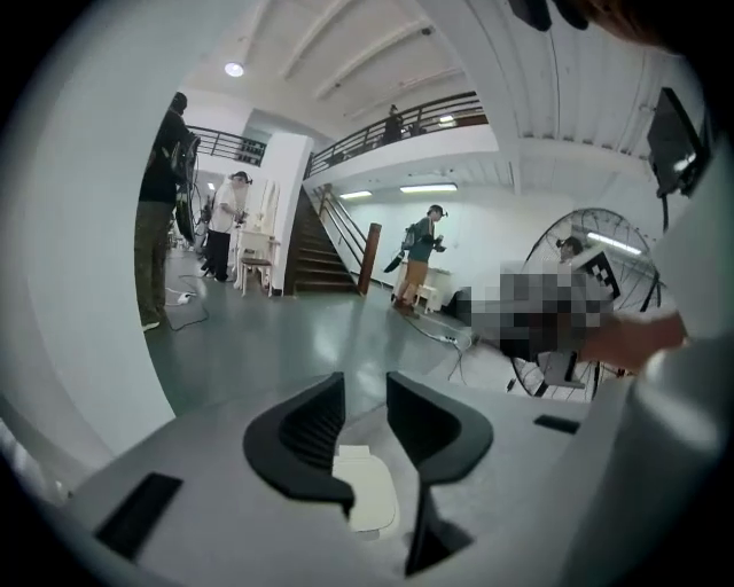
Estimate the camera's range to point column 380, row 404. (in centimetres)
Approx. 80.1 centimetres
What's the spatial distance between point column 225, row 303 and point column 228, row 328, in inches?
Approx. 21.2 inches
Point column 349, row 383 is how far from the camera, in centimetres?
Approx. 91.2 centimetres
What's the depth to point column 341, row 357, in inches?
Approx. 45.4 inches
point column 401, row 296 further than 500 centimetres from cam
No
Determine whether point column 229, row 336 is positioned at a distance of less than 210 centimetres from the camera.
Yes
